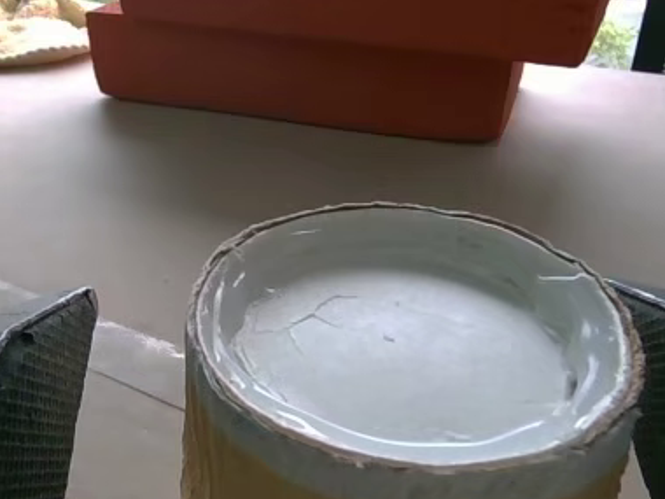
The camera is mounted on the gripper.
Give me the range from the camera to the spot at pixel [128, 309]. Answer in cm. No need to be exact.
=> It's about 21 cm away.
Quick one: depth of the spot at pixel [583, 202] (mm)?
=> Roughly 281 mm.
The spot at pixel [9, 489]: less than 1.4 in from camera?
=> Nope
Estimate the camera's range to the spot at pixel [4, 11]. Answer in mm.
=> Roughly 509 mm from the viewpoint.
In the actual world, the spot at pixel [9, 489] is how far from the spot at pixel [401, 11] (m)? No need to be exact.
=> That's roughly 0.27 m.
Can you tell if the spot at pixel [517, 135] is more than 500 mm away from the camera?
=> Nope
